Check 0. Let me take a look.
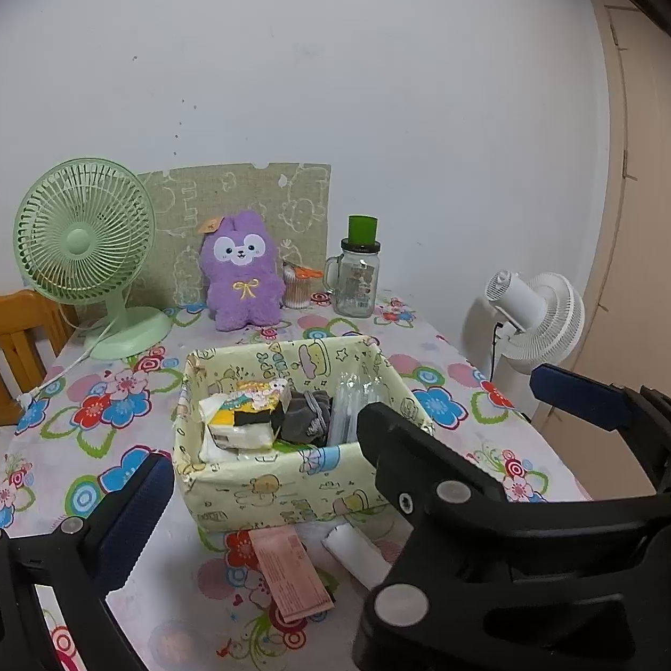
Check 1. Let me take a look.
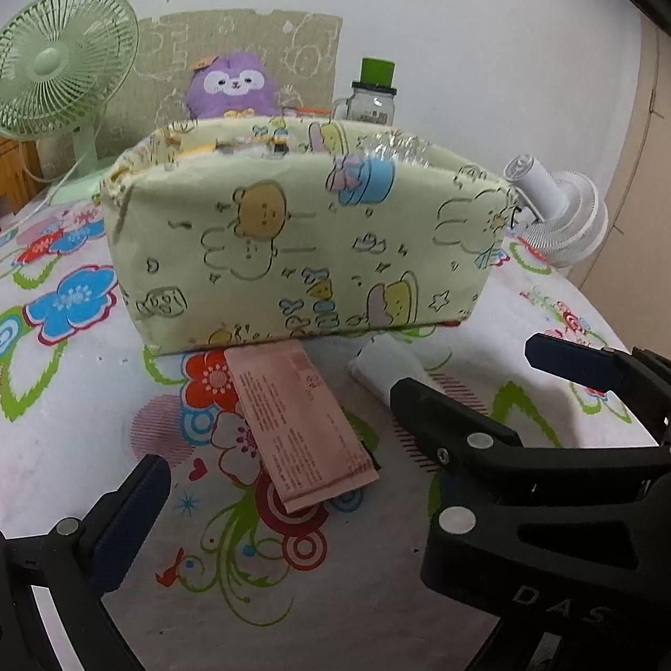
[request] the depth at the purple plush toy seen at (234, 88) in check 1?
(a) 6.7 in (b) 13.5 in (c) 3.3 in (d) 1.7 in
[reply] (b) 13.5 in
